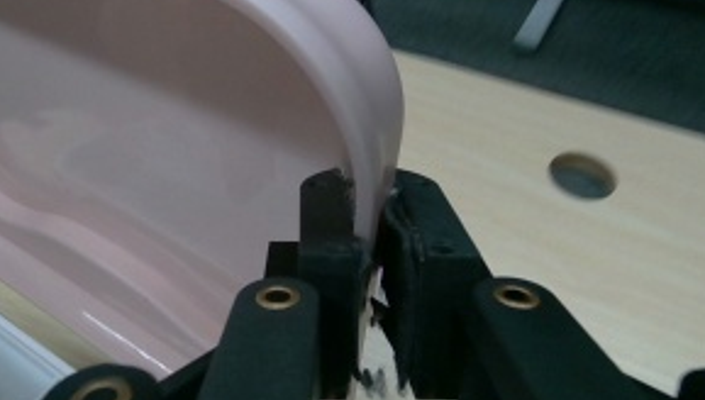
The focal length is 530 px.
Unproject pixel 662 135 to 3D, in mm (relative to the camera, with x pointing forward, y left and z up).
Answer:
(451, -254, 54)

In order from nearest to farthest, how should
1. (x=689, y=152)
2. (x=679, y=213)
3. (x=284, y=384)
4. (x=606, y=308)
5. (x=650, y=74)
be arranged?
1. (x=284, y=384)
2. (x=606, y=308)
3. (x=679, y=213)
4. (x=689, y=152)
5. (x=650, y=74)

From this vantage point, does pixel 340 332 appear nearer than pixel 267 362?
No

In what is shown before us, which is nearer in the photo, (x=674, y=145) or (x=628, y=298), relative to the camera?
(x=628, y=298)

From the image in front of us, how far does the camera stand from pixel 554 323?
6.7 cm

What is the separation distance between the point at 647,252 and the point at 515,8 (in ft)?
4.945

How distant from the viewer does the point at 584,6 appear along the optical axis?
1707 millimetres

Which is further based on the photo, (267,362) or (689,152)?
(689,152)

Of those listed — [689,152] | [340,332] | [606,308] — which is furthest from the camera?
[689,152]

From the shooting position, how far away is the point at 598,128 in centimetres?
45.6

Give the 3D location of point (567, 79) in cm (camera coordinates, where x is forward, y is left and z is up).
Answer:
(148.8, -58.7, 33.4)

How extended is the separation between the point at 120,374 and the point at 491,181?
0.385 metres

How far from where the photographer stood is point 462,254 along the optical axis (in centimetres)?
7.7

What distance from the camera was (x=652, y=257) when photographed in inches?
14.84

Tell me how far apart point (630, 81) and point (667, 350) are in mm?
1339

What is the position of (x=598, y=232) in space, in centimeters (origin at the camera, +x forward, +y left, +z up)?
(38.9, -17.3, -2.3)

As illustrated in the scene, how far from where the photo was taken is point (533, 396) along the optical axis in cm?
5.6

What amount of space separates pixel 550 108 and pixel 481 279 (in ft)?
1.417

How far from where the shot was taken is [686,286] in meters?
0.363

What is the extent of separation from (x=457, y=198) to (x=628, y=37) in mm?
1483

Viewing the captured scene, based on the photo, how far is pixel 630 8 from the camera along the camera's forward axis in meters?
1.700

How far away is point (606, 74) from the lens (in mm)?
1498

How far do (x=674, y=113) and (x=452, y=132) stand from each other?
1.216m
